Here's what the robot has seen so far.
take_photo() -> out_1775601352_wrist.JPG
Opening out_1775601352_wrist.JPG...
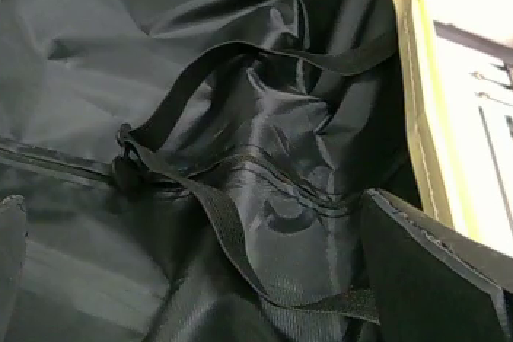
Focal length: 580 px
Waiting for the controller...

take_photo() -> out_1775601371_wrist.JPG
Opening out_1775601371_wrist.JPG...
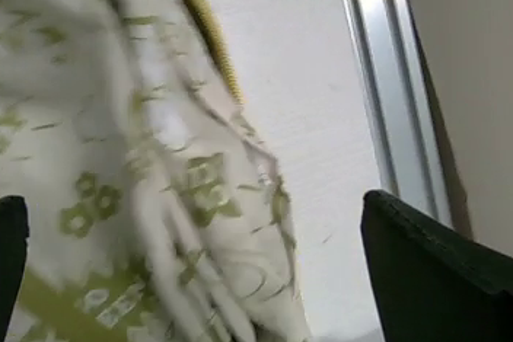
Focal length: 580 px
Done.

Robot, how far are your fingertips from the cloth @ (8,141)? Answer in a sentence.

The straight-line distance between the gripper tips and the cloth @ (8,141) is 14.5 centimetres.

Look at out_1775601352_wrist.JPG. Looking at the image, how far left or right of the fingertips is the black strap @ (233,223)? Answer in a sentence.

Seen from the wrist camera, the black strap @ (233,223) is offset from the fingertips by 1.4 centimetres right.

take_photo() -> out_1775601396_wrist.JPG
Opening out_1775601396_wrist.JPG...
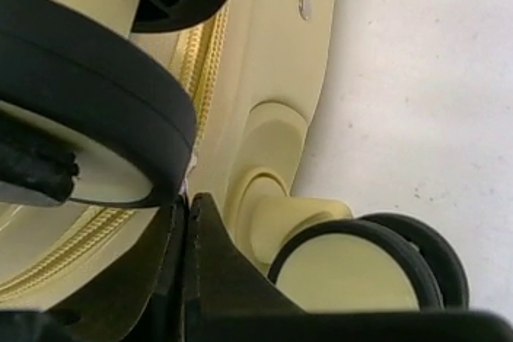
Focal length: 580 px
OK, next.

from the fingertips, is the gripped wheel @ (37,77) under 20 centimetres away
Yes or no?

yes

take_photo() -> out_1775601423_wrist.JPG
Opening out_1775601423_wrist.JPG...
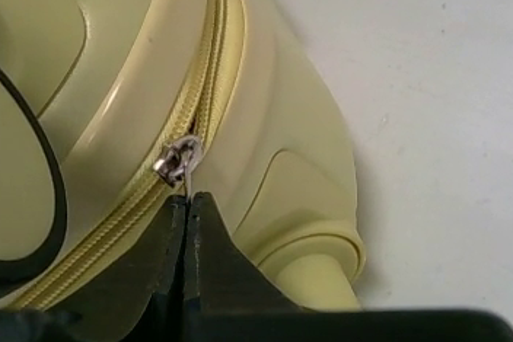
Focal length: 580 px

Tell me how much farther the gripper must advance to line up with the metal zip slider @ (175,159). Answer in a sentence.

The approach-axis offset between the TCP and the metal zip slider @ (175,159) is 0.7 centimetres.

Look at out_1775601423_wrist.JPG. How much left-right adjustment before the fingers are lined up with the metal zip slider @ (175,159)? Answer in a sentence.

The TCP must translate sideways to align with the metal zip slider @ (175,159), by 0.4 centimetres left.

